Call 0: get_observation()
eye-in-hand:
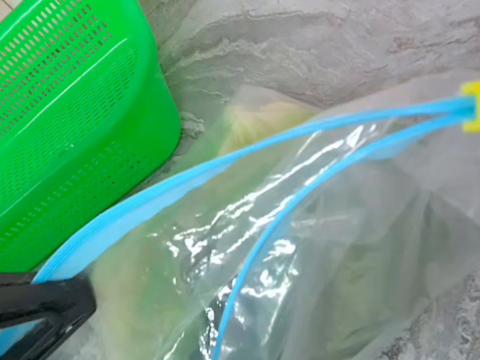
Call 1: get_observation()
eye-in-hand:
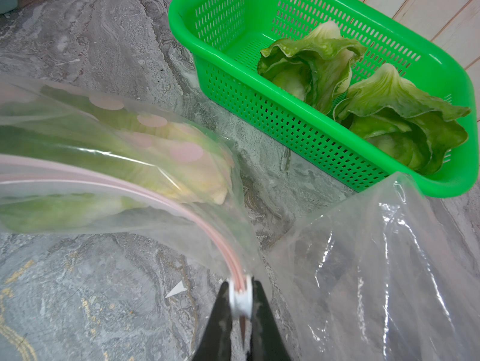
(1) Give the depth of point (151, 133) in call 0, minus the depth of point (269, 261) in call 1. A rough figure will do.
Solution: 16 cm
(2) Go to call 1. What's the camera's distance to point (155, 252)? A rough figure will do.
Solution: Around 21 cm
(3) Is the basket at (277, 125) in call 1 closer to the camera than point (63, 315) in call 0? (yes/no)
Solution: No
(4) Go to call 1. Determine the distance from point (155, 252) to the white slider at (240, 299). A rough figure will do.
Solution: Around 16 cm
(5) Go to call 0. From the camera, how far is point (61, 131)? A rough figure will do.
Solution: Around 54 cm
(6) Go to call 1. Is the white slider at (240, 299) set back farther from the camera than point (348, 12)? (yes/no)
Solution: No
